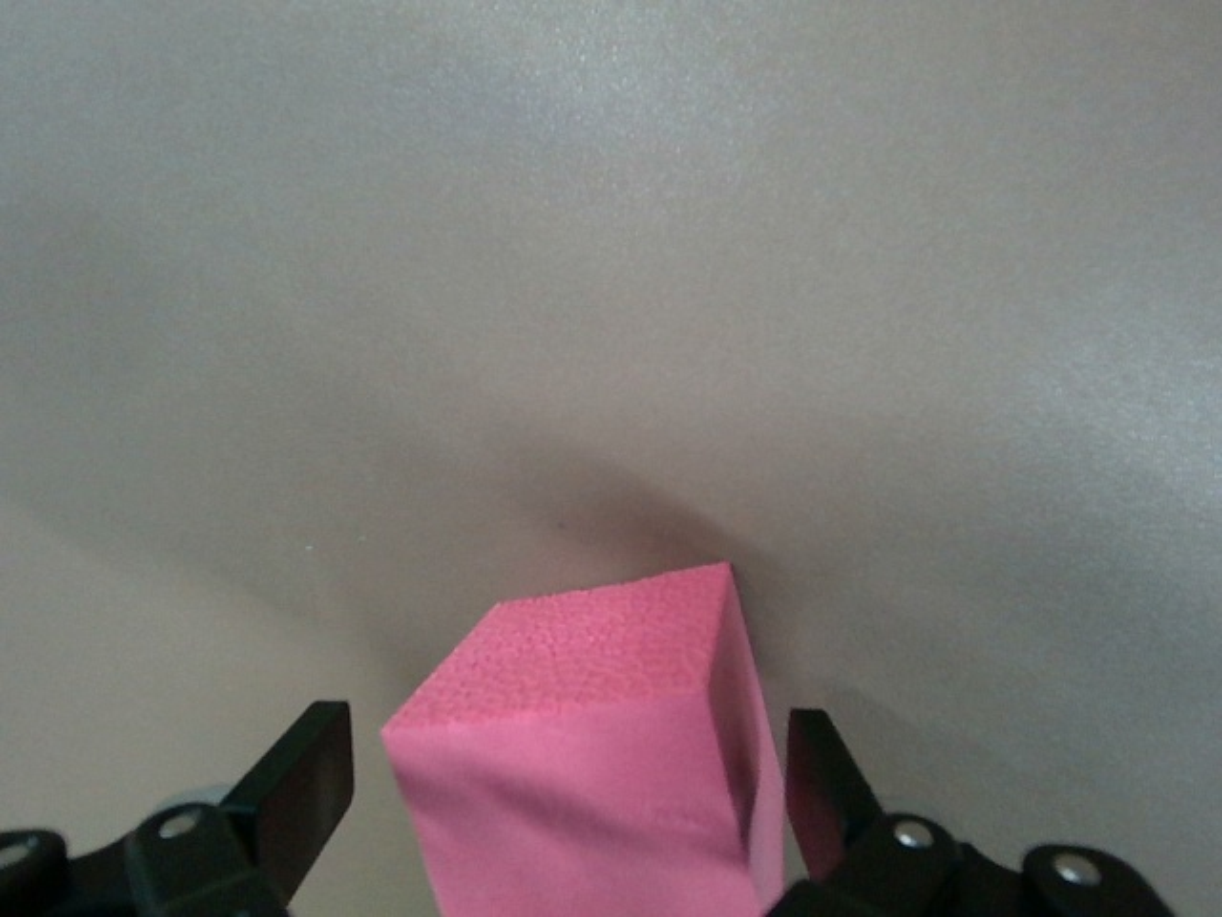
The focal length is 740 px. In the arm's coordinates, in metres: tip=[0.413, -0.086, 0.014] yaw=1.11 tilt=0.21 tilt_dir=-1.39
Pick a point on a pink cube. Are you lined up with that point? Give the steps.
Pink cube: pixel (587, 768)
Going straight down, the gripper lands at: (570, 746)
Offset right in the picture ≈ 0.012 m
Offset up in the picture ≈ 0.021 m, ignoring height (the point only appears below the landing spot because of the viewpoint)
Picture right, in the arm's axes = (cos(yaw), sin(yaw)) = (cos(1.11), sin(1.11)) = (0.445, 0.896)
Picture up, in the arm's axes = (-sin(yaw), cos(yaw)) = (-0.896, 0.445)
Move = offset right × picture right + offset up × picture up = 0.012 × (0.445, 0.896) + 0.021 × (-0.896, 0.445) = (-0.013, 0.020) m
Goal = tip + move = (0.413, -0.086) + (-0.013, 0.020) = (0.400, -0.066) m
Distance to move = √((-0.013)² + 0.020²) = 0.024 m
Lined up (within 0.02 m)? 0.024 ≥ 0.02, so no
